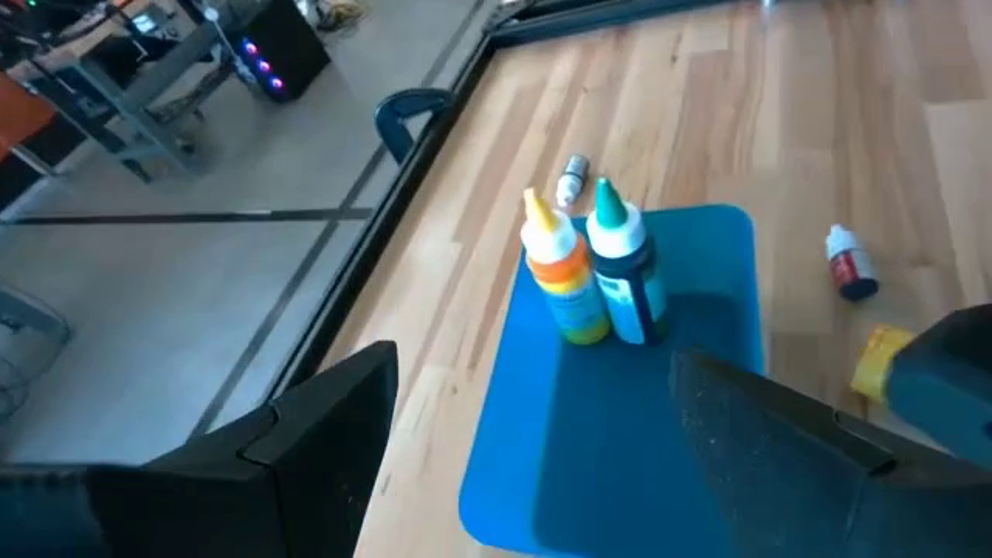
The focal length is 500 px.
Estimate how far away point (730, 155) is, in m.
0.380
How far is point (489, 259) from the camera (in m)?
0.407
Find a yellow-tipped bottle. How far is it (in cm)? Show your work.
Pixel: (560, 265)
Endpoints: (534, 274), (587, 258)
Size in the image = √((587 − 534)² + (274 − 258)²) = 55 px
Physical size ≈ 3.0 cm
Distance = focal length × physical size / size in the image = 500 × 3.0 / 55 = 27.3 cm
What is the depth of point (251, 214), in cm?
246.4
